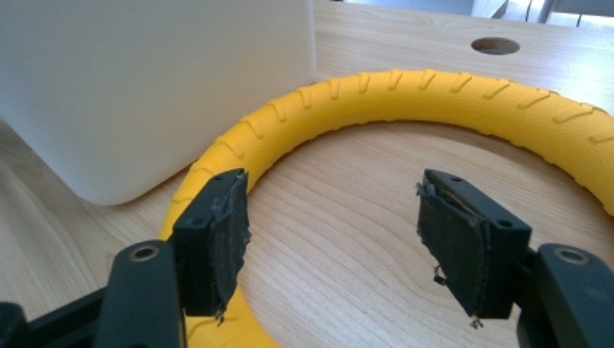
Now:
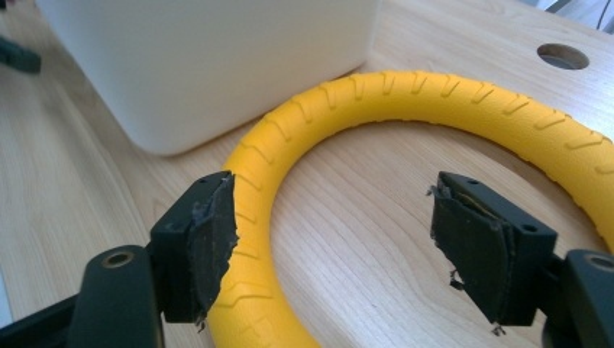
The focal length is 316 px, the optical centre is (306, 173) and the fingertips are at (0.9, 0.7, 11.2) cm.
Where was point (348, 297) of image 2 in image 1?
[334, 310]
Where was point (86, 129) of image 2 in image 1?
[30, 198]
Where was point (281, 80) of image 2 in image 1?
[226, 107]
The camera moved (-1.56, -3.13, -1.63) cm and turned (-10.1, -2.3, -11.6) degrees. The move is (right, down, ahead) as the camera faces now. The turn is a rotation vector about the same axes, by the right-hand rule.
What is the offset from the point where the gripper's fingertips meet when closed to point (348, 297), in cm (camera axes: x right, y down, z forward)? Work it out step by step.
Same point in image 1: (334, 310)
Lens distortion: small
With the camera's turn undone = (334, 310) rotated by (10.1, 2.3, 11.6) degrees = (324, 252)
Shift in y = 252 − 297 = -45 px
Pixels from centre = 252 − 173 = 79 px
Depth = (focal length × move down − pixels from centre × move ahead) / shift = (316 × (-3.13) − 79 × (-1.63)) / (-45) = (-989.08 − (-128.77)) / (-45) = -860.31 / (-45) = 19.1 cm
Right of the camera = (x − centre x) × depth / focal length = (348 − 306) × 19.1 / 316 = 2.5 cm
Down from the camera = (y − centre y) × depth / focal length = (297 − 173) × 19.1 / 316 = 7.5 cm
Offset = (right, down, depth) − fingertips = (2.5, 7.5, 19.1) − (0.9, 0.7, 11.2) = (1.6, 6.8, 7.9) cm
If I closed now, would that point be between the fingertips? no
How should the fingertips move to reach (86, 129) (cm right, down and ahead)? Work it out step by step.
Same point in image 1: (30, 198)
Lens distortion: small
With the camera's turn undone = (30, 198) rotated by (10.1, 2.3, 11.6) degrees = (53, 89)
Shift in y = 89 − 129 = -40 px
Pixels from centre = 89 − 173 = -84 px
Depth = (focal length × move down − pixels from centre × move ahead) / shift = (316 × (-3.13) − (-84) × (-1.63)) / (-40) = (-989.08 − 136.92) / (-40) = -1126 / (-40) = 28.1 cm
Right of the camera ≈ -19.8 cm
Down from the camera ≈ -4.0 cm
Offset = (right, down, depth) − fingertips = (-19.8, -4.0, 28.1) − (0.9, 0.7, 11.2) = (-20.7, -4.7, 16.9) cm
If I closed now, would that point be between the fingertips? no
